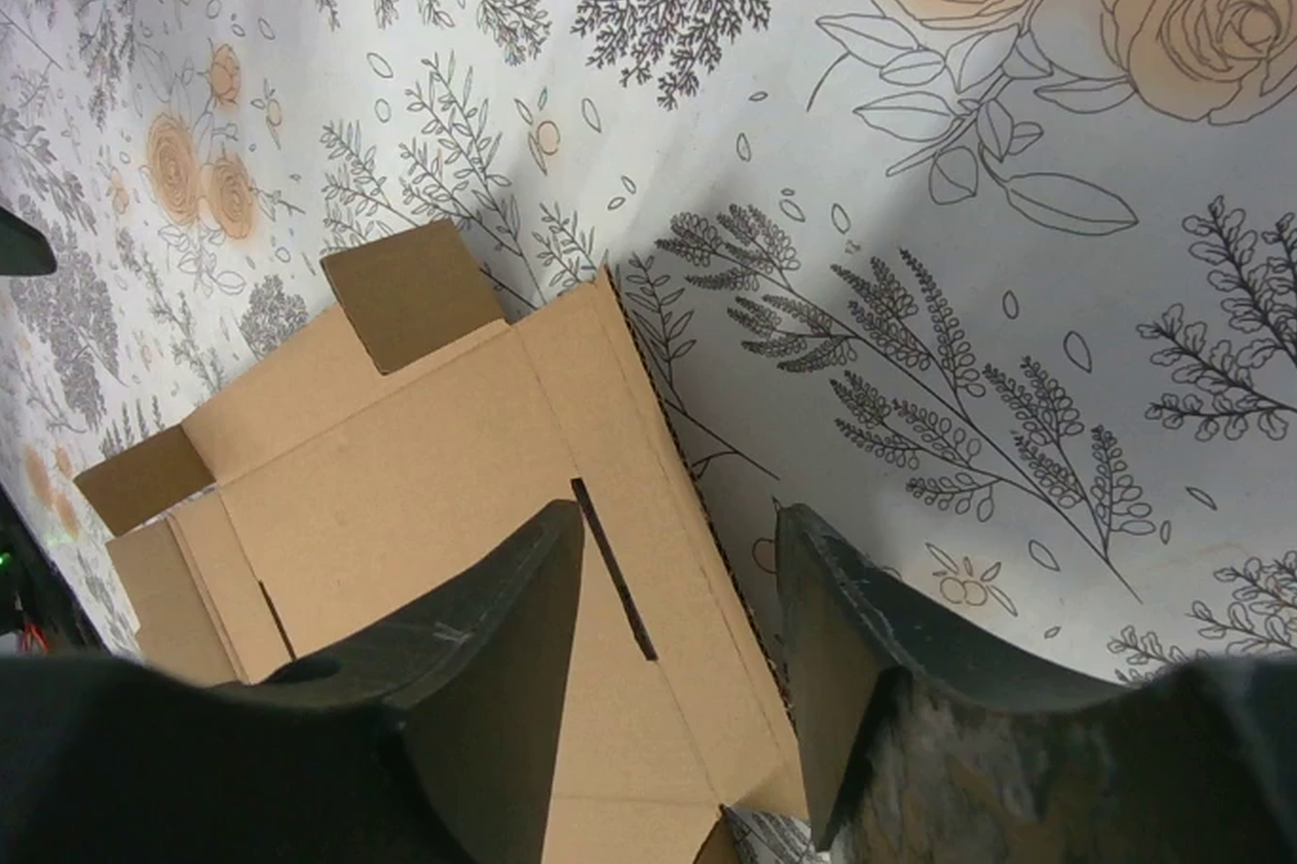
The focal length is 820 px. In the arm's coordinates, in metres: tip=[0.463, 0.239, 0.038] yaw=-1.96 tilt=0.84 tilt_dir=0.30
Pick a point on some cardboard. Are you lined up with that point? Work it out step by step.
Cardboard: pixel (424, 416)
Spot straight below the gripper: (769, 470)
Offset right in the image ≈ -0.108 m
Offset up in the image ≈ -0.003 m
Image right, in the arm's axes = (cos(yaw), sin(yaw)) = (cos(-1.96), sin(-1.96)) = (-0.379, -0.925)
Image up, in the arm's axes = (-sin(yaw), cos(yaw)) = (0.925, -0.379)
Move = offset right * image right + offset up * image up = -0.108 * (-0.379, -0.925) + (-0.003) * (0.925, -0.379) = (0.038, 0.101) m
New position = tip + move = (0.463, 0.239) + (0.038, 0.101) = (0.501, 0.340) m
Distance to move = sqrt(0.038^2 + 0.101^2) = 0.108 m
Lined up (within 0.02 m)? 0.108 >= 0.02, so no
